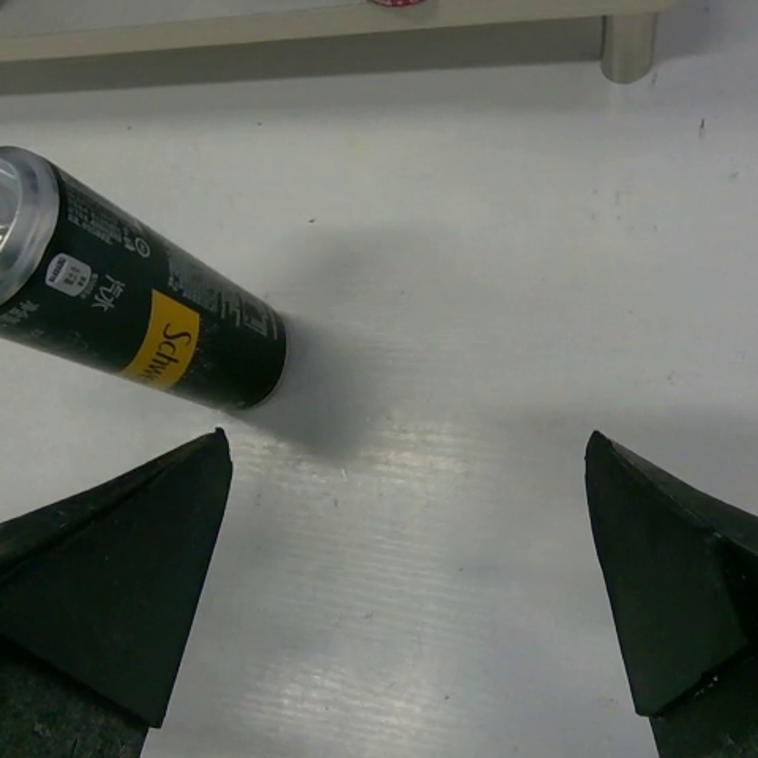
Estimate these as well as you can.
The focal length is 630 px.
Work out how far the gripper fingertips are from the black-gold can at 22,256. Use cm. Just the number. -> 12
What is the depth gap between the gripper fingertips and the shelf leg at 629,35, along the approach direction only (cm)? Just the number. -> 21
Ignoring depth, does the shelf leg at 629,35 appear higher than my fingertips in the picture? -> yes
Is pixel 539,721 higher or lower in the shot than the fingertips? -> lower
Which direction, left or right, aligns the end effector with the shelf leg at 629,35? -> right
